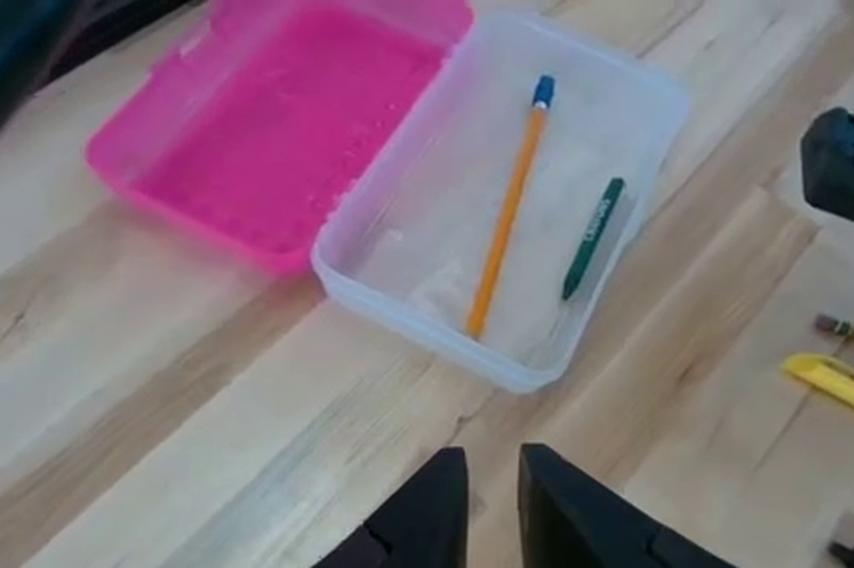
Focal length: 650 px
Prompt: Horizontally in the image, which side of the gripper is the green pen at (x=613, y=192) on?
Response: right

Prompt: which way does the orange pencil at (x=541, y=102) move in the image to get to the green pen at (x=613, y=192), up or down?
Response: down

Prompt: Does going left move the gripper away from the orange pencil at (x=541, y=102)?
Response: Yes.

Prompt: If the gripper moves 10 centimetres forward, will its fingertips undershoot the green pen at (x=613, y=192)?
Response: Yes.

